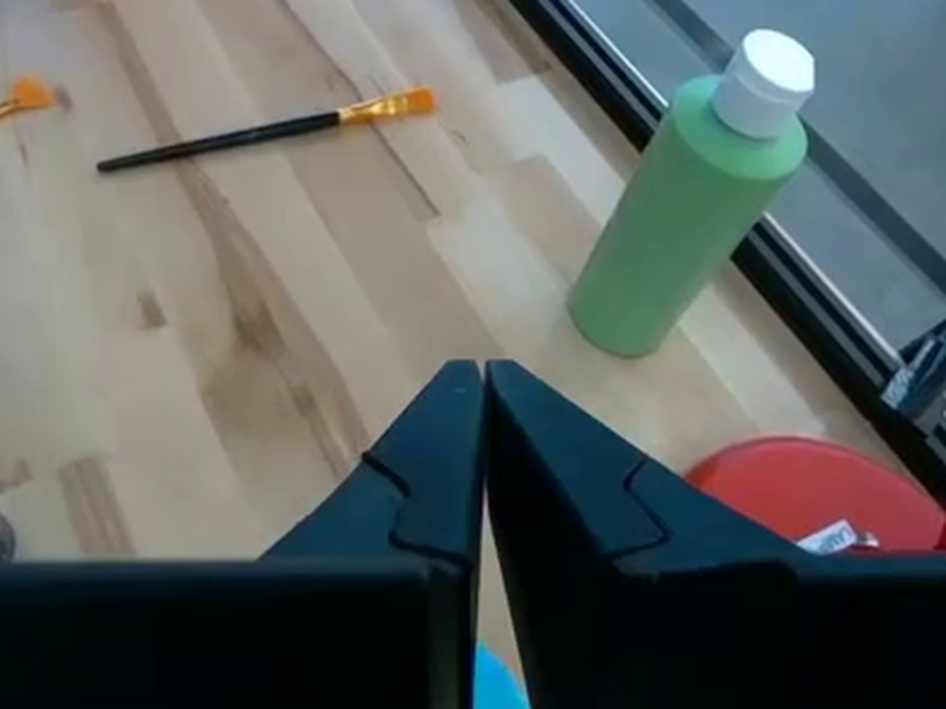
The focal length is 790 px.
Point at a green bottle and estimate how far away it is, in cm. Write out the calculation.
Position in the image: (726, 149)
Opposite edges: (645, 155), (748, 232)
Size in the image = sqrt((748 - 645)^2 + (232 - 155)^2) = 129 px
True size ≈ 4.7 cm
Depth = focal length * true size / size in the image = 790 * 4.7 / 129 = 28.8 cm
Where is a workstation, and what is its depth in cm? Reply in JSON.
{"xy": [149, 341], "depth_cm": 35.1}
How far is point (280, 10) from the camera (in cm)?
47.9
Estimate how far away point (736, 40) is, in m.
1.86
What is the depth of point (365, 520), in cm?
6.4
